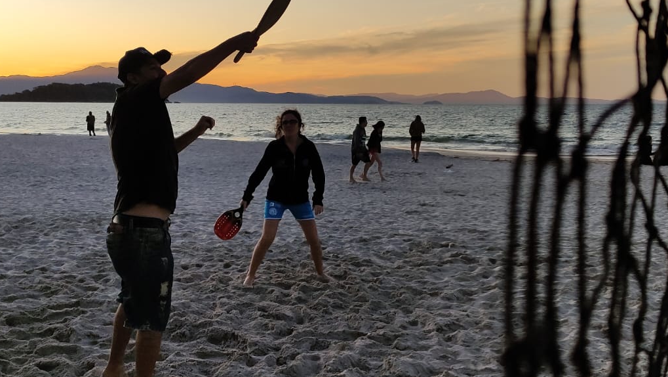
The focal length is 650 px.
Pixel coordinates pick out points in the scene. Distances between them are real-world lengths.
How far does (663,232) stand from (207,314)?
23.5 ft

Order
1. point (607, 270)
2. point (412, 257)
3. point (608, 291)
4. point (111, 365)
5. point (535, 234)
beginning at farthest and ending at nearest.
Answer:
point (412, 257) → point (608, 291) → point (111, 365) → point (607, 270) → point (535, 234)

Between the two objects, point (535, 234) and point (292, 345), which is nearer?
point (535, 234)

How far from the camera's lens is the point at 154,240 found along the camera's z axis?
337 cm

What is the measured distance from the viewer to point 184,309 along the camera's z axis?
5.67 metres

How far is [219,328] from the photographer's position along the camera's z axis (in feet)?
16.9

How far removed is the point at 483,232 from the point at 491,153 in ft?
72.4

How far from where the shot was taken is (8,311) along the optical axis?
5502mm

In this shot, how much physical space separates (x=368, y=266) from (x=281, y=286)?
1.22 metres

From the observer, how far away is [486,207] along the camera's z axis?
11.8m

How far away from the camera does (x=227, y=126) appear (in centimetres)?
7457

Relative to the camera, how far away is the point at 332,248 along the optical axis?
804 centimetres

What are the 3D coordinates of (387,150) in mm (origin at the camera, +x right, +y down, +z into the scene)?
(2393, -1688, 29004)

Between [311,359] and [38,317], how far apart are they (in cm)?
240

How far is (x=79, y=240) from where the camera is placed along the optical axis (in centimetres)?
838

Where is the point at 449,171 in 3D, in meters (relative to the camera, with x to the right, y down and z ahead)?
(3.51, -0.52, 19.57)

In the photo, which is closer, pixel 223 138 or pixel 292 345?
pixel 292 345

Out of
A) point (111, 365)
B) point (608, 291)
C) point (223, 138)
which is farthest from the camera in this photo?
point (223, 138)

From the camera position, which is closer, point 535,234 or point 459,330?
point 535,234

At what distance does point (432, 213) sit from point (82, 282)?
6162mm

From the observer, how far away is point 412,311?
18.7ft

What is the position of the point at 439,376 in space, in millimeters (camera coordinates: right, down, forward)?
(707, 1251, 4235)

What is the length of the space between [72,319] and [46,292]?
91cm
